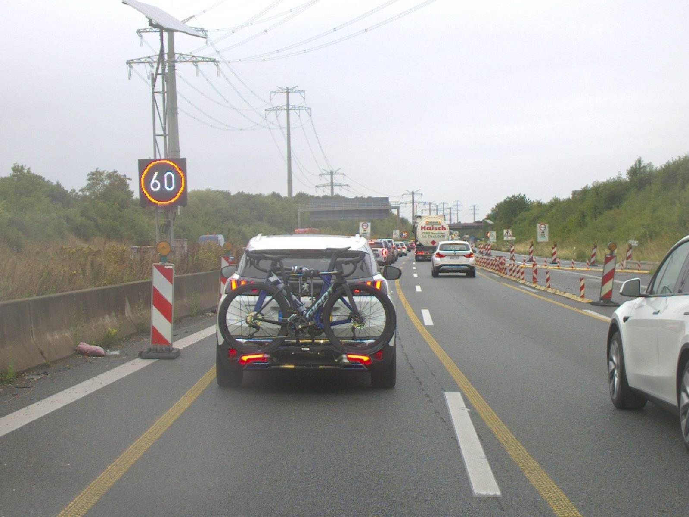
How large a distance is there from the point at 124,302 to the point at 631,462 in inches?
506

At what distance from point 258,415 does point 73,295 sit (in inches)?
259

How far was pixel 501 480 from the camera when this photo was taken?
9415mm

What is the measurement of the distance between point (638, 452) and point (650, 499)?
187 centimetres

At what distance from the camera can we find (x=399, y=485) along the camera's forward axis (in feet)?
30.2

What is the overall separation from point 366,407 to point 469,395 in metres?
1.54

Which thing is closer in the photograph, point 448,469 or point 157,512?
point 157,512

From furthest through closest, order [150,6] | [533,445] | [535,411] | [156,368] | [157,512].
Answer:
[150,6] > [156,368] > [535,411] > [533,445] > [157,512]

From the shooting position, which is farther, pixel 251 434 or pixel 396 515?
pixel 251 434

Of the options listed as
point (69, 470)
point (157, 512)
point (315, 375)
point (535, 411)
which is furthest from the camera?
point (315, 375)

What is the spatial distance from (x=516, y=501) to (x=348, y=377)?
16.2 feet

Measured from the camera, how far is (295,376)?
14.4 meters

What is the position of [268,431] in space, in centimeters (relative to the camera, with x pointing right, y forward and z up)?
(-59, 1156, -134)

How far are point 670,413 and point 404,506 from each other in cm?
451

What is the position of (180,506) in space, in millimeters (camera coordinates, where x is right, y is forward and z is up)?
(-934, 8382, -1402)

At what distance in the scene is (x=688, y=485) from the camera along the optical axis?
9438 millimetres

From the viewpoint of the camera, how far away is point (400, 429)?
39.2 feet

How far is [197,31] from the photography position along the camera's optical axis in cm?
3471

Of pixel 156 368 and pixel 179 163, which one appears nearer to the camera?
pixel 156 368

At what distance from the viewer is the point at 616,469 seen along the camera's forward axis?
32.4 ft

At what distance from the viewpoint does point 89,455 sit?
10361 millimetres

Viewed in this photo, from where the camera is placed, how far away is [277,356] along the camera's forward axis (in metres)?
13.5

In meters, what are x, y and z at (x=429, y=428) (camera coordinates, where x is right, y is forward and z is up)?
(0.68, 11.88, -1.35)
